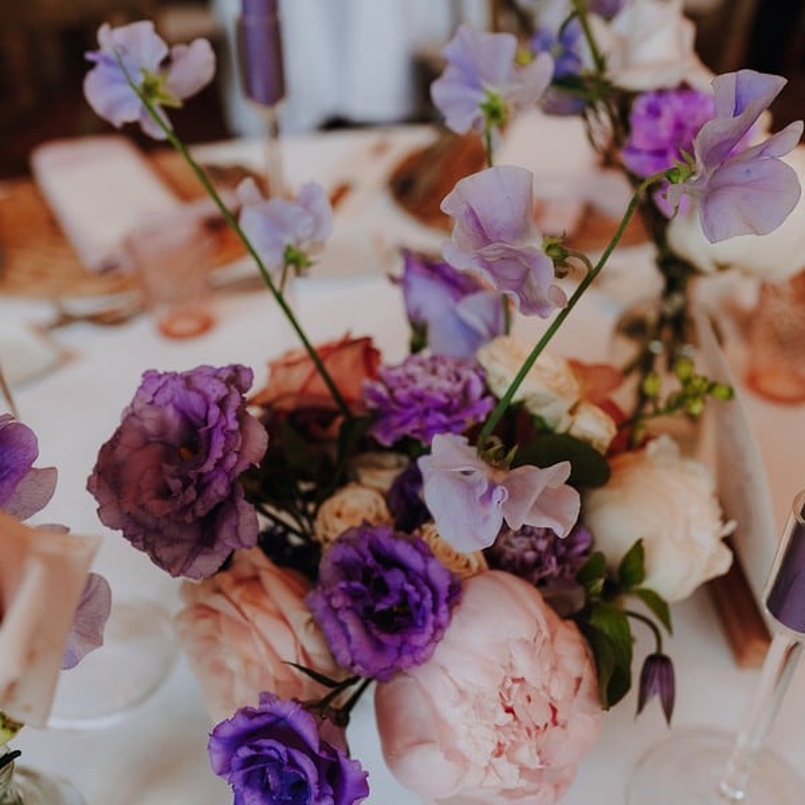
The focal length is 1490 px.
Can you estimate how long the purple lisianthus flower at pixel (x=181, y=470) is (cm)? Format: JSON Answer: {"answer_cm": 8.3}
what depth is the purple lisianthus flower at pixel (x=181, y=470) at
(Unit: cm) Format: JSON Answer: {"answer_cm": 59.7}
What's the depth to the purple taper candle at pixel (x=790, y=573) (cm)? Format: JSON Answer: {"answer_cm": 60.5}
